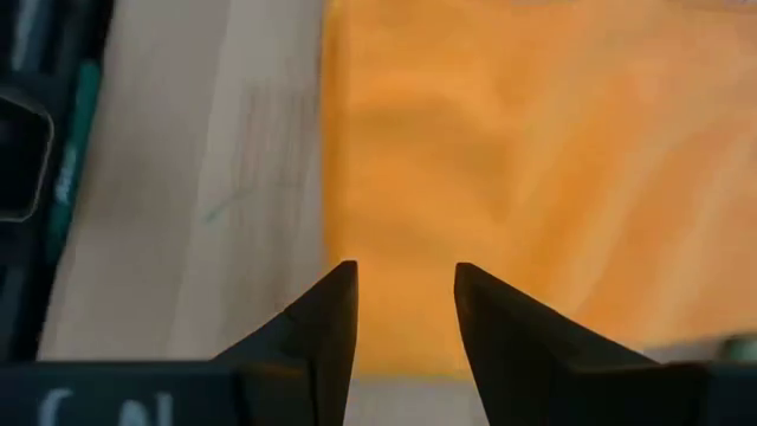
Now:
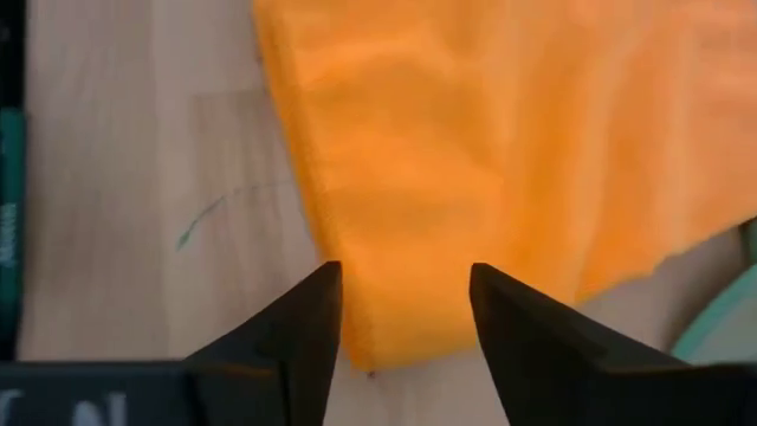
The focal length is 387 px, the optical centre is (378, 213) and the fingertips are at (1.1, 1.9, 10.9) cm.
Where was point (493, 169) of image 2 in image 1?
[506, 223]
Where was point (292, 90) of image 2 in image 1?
[340, 106]
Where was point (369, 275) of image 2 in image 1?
[365, 290]
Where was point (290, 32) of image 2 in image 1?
[351, 51]
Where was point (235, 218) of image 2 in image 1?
[261, 208]
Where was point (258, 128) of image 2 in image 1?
[300, 129]
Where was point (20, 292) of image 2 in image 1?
[68, 228]
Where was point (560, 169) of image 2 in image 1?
[569, 238]
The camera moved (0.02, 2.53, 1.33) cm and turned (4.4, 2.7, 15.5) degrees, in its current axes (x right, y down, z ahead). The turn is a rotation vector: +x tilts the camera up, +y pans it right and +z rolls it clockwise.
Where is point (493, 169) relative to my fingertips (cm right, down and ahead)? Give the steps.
Match in image 1: (506, 223)
Lens distortion: small
Without the rotation = (506, 223) rotated by (-4.4, -2.7, -15.5) degrees = (488, 220)
Disparity in y = 220 − 169 = 51 px
Pixels from centre = 220 − 213 = 7 px
Depth = (focal length × move down − pixels from centre × move ahead) ÷ disparity = (387 × 2.53 − 7 × 1.33) ÷ 51 = (979.11 − 9.31) ÷ 51 = 969.8 ÷ 51 = 19.0 cm
Right of the camera = (x − centre x) × depth ÷ focal length = (493 − 378) × 19.0 ÷ 387 = 5.6 cm
Down from the camera = (y − centre y) × depth ÷ focal length = (169 − 213) × 19.0 ÷ 387 = -2.2 cm
Offset = (right, down, depth) − fingertips = (5.6, -2.2, 19.0) − (1.1, 1.9, 10.9) = (4.5, -4.1, 8.1) cm
Between the fingers? no
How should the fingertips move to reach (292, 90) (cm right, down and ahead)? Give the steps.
Match in image 1: (340, 106)
Lens distortion: small
Without the rotation = (340, 106) rotated by (-4.4, -2.7, -15.5) degrees = (299, 153)
Disparity in y = 153 − 90 = 63 px
Pixels from centre = 153 − 213 = -60 px
Depth = (focal length × move down − pixels from centre × move ahead) ÷ disparity = (387 × 2.53 − (-60) × 1.33) ÷ 63 = (979.11 − (-79.8)) ÷ 63 = 1058.91 ÷ 63 = 16.8 cm
Right of the camera = (x − centre x) × depth ÷ focal length = (292 − 378) × 16.8 ÷ 387 = -3.7 cm
Down from the camera = (y − centre y) × depth ÷ focal length = (90 − 213) × 16.8 ÷ 387 = -5.3 cm
Offset = (right, down, depth) − fingertips = (-3.7, -5.3, 16.8) − (1.1, 1.9, 10.9) = (-4.8, -7.2, 5.9) cm
Between the fingers? no
